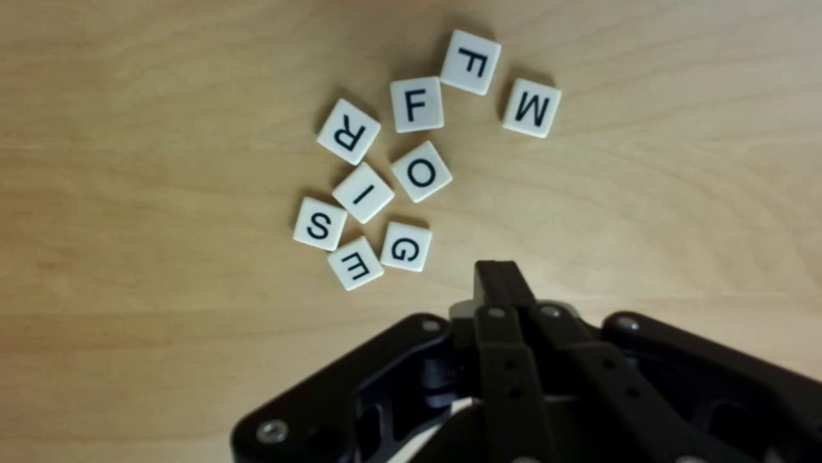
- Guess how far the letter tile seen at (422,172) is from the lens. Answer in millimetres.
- 188 millimetres
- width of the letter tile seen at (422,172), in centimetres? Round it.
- 2 centimetres
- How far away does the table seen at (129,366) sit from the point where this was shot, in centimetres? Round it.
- 21 centimetres
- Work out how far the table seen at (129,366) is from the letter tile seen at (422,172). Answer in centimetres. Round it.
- 16 centimetres
